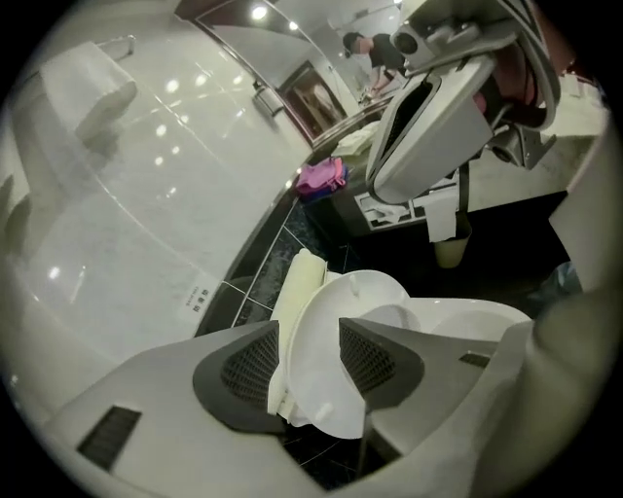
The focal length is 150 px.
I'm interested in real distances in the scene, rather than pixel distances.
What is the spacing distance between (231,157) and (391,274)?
3.496 ft

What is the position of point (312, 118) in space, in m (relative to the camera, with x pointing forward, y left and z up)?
(0.589, -0.015, 0.638)

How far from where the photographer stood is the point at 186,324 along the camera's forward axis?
204 millimetres

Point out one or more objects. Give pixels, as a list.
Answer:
- half-raised toilet seat (314,389)

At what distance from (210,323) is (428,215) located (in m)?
0.64

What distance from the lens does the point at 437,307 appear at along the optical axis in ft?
1.24

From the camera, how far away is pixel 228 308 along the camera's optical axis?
274 mm

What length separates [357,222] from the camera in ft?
1.68

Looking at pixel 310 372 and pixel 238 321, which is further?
pixel 238 321

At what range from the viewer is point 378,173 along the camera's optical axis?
0.08 m

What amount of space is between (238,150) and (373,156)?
1.342ft

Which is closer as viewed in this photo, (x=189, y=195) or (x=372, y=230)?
(x=189, y=195)

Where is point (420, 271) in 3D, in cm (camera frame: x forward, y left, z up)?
(81.8, -71.1, -15.8)

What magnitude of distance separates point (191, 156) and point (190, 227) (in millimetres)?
168

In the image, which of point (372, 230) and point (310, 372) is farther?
point (372, 230)

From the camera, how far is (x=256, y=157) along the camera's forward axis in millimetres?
391

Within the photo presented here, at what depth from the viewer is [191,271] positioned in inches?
9.13

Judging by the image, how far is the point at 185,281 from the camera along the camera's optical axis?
8.67 inches
